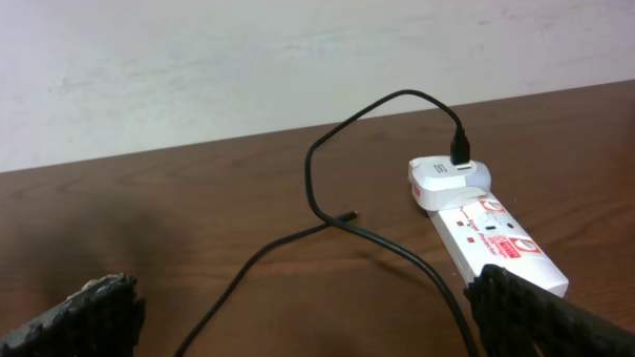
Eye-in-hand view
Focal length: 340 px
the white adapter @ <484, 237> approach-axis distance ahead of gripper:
17.0 cm.
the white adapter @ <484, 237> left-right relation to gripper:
Right.
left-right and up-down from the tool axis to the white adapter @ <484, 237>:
Right: 15.8 cm; down: 9.3 cm.
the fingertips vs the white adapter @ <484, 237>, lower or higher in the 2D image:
Lower.
